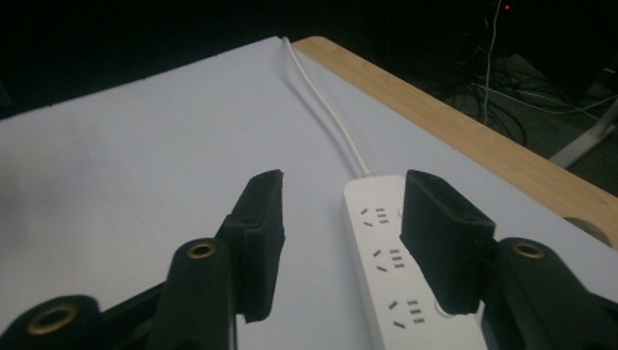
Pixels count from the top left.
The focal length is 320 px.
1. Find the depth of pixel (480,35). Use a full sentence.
The camera sees pixel (480,35) at a depth of 1.635 m.
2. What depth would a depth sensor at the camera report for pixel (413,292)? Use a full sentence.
In this image, the depth of pixel (413,292) is roughly 0.231 m.
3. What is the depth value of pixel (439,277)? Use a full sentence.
The range from the camera to pixel (439,277) is 0.080 m.
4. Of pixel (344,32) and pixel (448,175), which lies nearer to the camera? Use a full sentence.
Comparing pixel (344,32) and pixel (448,175), the smaller distance from the camera belongs to pixel (448,175).
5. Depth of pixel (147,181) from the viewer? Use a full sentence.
Seen from the camera, pixel (147,181) lies at a depth of 0.345 m.
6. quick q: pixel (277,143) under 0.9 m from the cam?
Yes
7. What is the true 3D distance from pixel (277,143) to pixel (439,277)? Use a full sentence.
The 3D distance between pixel (277,143) and pixel (439,277) comes to 0.323 m.
